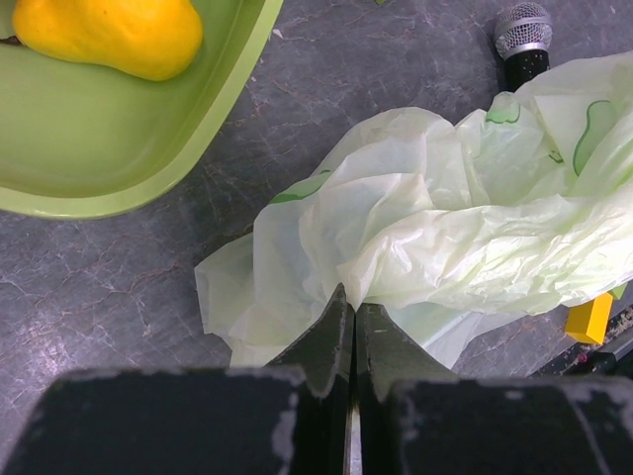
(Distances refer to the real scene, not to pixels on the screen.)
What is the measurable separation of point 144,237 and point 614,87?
0.258 meters

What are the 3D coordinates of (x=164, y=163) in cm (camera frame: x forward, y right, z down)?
(21.6, -7.3, -3.6)

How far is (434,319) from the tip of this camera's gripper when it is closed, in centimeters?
3.1

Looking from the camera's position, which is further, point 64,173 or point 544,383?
point 64,173

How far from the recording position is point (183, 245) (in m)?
0.276

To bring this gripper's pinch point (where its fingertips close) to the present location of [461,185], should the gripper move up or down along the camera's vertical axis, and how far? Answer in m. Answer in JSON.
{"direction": "up", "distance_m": 0.040}

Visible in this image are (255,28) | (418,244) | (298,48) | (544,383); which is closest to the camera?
(544,383)

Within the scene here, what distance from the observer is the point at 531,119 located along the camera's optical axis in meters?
0.182

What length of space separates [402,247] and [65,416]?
109mm

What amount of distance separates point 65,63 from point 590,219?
0.921ft

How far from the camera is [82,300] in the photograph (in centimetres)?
25.4

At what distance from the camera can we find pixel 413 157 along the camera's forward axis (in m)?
0.165

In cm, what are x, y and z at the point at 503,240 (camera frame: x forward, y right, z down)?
(13.4, 6.1, 0.1)

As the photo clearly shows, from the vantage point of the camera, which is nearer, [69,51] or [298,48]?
[69,51]

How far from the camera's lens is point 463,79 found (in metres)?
0.375

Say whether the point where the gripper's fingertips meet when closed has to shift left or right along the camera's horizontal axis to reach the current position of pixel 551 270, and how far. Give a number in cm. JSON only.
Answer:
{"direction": "right", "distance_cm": 6.6}

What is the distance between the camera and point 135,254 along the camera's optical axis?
26.6 centimetres

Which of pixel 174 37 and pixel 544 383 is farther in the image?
pixel 174 37

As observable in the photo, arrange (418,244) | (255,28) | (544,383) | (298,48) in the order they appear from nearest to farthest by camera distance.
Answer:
1. (544,383)
2. (418,244)
3. (255,28)
4. (298,48)

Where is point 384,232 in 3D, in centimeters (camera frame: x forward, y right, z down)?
(13.5, 2.2, -0.2)

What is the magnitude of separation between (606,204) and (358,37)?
0.840 feet

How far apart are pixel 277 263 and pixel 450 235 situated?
8.6cm

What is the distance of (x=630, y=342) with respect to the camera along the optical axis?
0.429 metres

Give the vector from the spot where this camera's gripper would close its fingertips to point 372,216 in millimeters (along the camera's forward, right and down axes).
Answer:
(7, 7, -27)

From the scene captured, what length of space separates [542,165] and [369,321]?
0.122 metres

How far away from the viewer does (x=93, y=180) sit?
0.257 m

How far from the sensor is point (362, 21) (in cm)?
34.2
